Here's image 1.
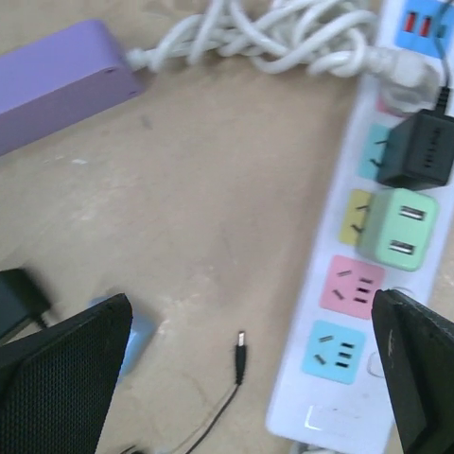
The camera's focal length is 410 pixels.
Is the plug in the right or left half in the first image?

right

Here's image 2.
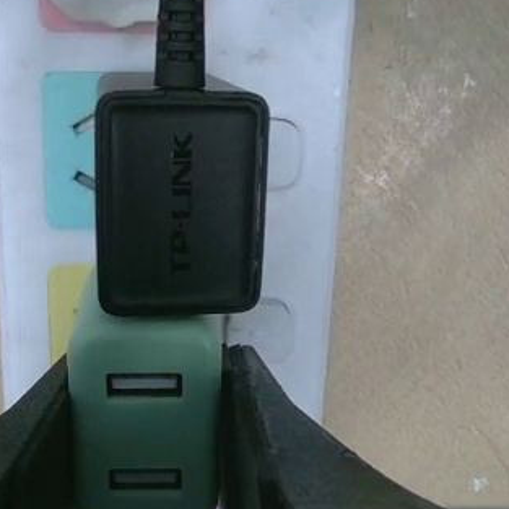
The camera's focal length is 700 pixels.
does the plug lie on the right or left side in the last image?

left

